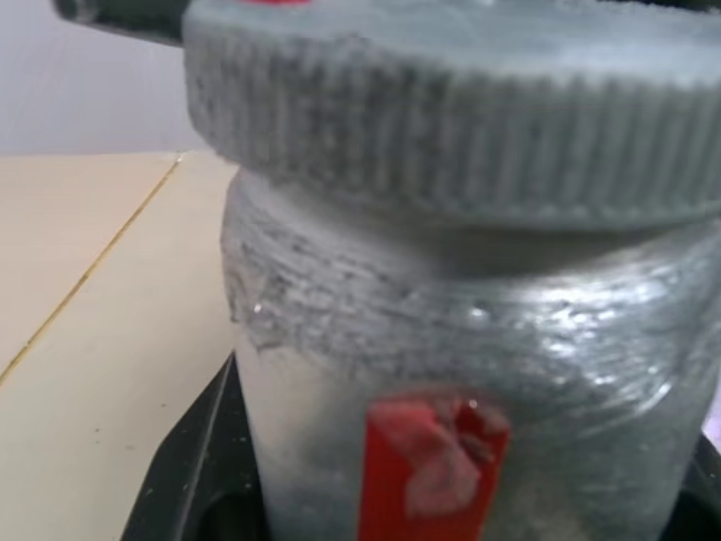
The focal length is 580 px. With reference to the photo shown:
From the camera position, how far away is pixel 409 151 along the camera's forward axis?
51 millimetres

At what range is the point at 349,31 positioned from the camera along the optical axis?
0.05 m

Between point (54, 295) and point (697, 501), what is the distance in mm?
398

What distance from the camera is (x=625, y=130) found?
0.162ft

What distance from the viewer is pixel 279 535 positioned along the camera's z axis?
0.198ft

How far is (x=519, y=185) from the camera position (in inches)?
2.00

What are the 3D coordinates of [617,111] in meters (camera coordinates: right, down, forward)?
(0.022, -0.013, 0.049)

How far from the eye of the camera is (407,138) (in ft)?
0.17

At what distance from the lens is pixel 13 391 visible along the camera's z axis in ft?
0.97

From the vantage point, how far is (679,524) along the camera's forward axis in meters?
0.06

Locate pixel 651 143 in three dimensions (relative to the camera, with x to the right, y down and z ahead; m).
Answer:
(0.025, -0.011, 0.050)

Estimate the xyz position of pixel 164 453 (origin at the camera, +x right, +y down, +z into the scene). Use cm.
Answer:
(-2.2, 2.0, 6.3)

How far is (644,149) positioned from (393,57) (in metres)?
0.02

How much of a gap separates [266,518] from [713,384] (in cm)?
5.1

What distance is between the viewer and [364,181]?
0.177 feet

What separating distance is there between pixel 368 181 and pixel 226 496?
1.37 inches

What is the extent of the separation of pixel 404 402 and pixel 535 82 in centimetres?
3.2
